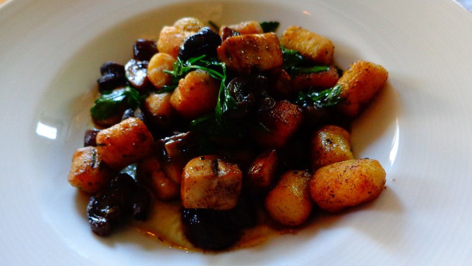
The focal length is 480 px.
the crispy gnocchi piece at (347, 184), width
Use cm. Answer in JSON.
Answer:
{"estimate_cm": 1.9}
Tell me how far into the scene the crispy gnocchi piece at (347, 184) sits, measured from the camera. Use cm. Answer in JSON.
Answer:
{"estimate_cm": 20.5}
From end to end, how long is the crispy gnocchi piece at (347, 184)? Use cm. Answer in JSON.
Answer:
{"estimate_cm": 3.3}
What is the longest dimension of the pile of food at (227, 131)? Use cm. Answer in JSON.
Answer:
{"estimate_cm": 15.3}
